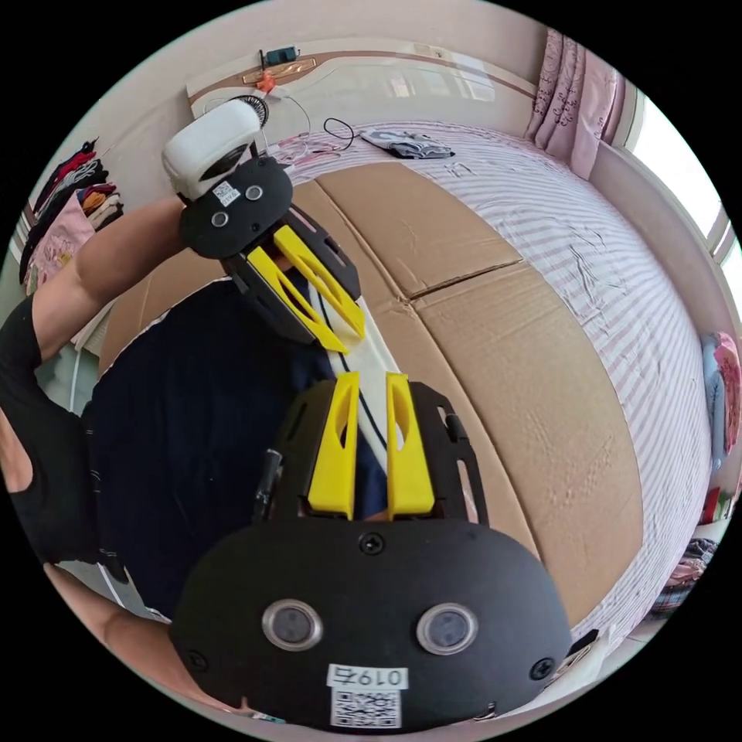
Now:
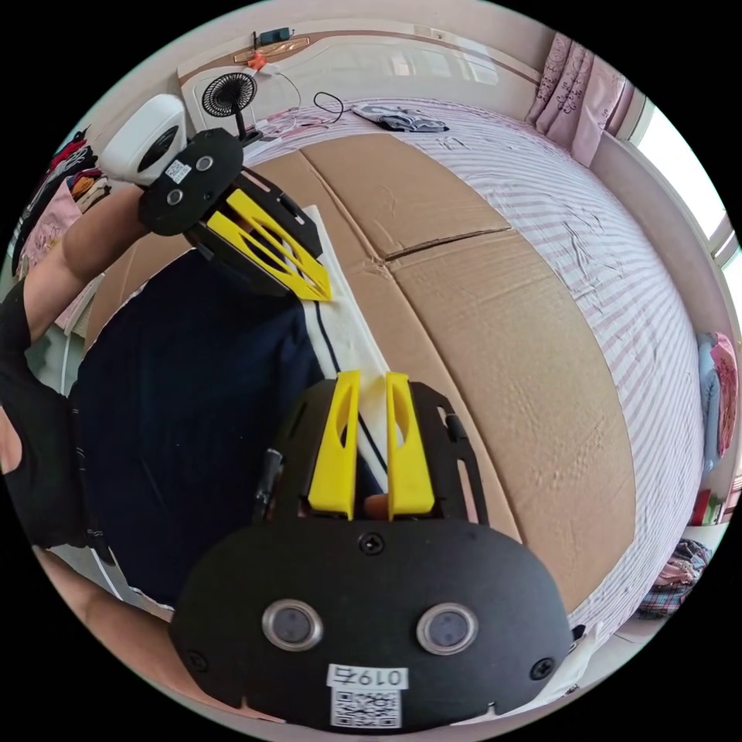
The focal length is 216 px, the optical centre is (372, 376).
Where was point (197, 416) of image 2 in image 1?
[233, 448]
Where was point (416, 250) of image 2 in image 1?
[439, 288]
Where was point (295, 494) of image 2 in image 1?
on the gripper
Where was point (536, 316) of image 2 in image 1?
[549, 348]
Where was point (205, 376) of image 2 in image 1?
[240, 410]
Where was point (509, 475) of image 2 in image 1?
[527, 497]
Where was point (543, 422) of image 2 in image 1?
[557, 447]
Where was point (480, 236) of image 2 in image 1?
[495, 271]
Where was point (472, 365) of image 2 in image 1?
[493, 399]
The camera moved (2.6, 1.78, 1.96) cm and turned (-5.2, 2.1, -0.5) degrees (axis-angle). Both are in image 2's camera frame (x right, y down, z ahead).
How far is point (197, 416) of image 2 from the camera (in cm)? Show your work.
Match in image 1: (233, 448)
Lens distortion: too large to triangulate
Depth by eye ≈ 19.2 cm
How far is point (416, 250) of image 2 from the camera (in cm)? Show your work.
Match in image 1: (439, 288)
Lens distortion: too large to triangulate
Depth by eye ≈ 25.4 cm
